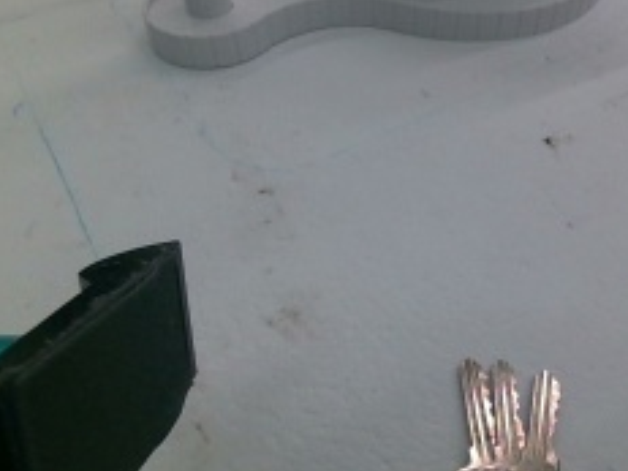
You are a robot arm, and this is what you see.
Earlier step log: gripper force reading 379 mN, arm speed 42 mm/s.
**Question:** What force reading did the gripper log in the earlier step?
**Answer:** 379 mN

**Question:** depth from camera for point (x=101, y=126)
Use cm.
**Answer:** 25.5 centimetres

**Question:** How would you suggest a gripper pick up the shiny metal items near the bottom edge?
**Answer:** Close gently on their flat sides and keep the bunch together as it lifts.

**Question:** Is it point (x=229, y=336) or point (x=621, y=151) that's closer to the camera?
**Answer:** Point (x=229, y=336)

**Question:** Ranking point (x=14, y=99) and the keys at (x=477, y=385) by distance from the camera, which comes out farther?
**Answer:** Point (x=14, y=99)

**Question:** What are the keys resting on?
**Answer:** The pale, scuffed surface

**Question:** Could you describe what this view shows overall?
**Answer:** The camera looks down on a pale, scuffed surface with small dark specks and a thin blue line. A dark angular piece juts in at the lower left, and some metal keys poke up from the bottom right. A curvy grey object with ridged sides lies along the top.

